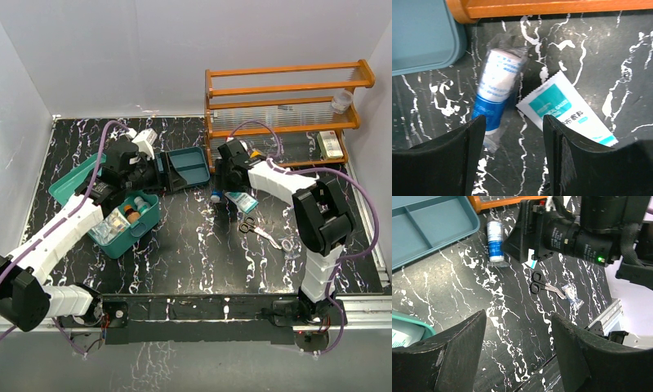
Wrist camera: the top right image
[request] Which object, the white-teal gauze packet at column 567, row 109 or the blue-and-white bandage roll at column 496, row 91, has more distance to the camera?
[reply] the white-teal gauze packet
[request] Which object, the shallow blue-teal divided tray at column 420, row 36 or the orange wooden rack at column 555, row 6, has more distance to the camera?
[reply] the shallow blue-teal divided tray
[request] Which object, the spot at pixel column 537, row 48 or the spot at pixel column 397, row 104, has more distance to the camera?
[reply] the spot at pixel column 397, row 104
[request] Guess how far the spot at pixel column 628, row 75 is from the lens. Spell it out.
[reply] fifteen centimetres
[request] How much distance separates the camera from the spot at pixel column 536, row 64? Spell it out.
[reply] sixteen centimetres
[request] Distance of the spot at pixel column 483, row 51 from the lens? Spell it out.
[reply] sixteen centimetres
